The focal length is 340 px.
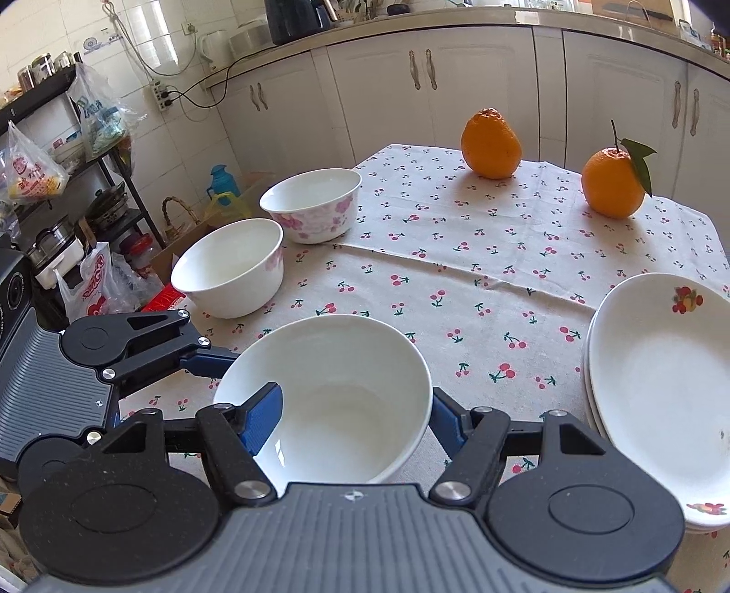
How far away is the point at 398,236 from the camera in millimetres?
344

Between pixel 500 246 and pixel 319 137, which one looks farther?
pixel 319 137

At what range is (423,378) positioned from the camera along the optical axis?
0.467ft

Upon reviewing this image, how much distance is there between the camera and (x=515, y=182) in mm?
387

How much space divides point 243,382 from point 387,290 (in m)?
0.159

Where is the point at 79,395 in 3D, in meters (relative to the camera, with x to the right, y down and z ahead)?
(-0.131, 0.040, 0.120)

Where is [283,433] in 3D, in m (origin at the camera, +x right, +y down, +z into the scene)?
(-0.037, 0.064, 0.171)

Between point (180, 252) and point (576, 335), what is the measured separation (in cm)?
110.6

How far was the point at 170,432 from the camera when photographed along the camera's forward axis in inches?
3.31

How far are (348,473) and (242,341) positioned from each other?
0.173 meters

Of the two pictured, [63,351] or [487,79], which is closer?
[63,351]

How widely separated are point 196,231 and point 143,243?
17.56 inches

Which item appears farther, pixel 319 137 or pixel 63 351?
pixel 319 137

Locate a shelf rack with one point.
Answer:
(39, 94)

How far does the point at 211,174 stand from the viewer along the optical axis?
4.990 feet

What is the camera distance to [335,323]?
0.174 meters

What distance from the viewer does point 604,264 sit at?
255mm

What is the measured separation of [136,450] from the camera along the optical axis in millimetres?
73
